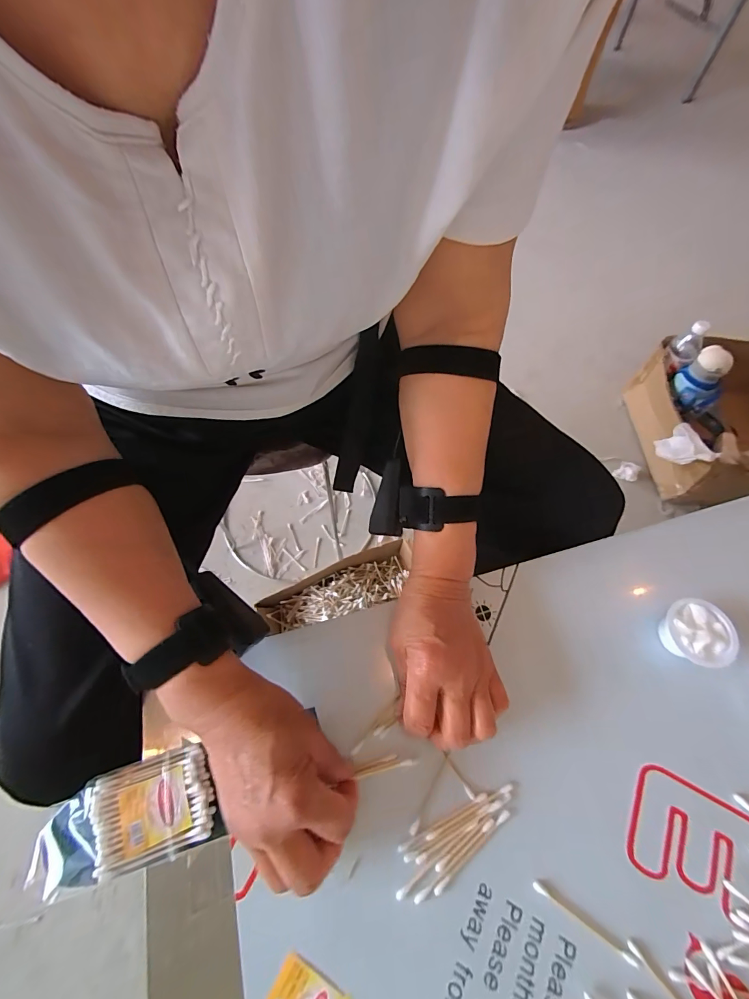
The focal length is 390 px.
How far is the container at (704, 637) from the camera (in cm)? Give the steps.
Edges: (658, 635), (738, 635)
Physical size ≈ 6.9 cm
Size in pixels = 738 − 658 = 80 px
Depth = focal length × physical size / size in pixels = 390 × 6.9 / 80 = 33.6 cm
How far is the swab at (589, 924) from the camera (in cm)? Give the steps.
Edges: (533, 880), (637, 961)
Physical size ≈ 8.7 cm
Size in pixels = √((637 − 533)² + (961 − 880)²) = 132 px
Depth = focal length × physical size / size in pixels = 390 × 8.7 / 132 = 25.7 cm
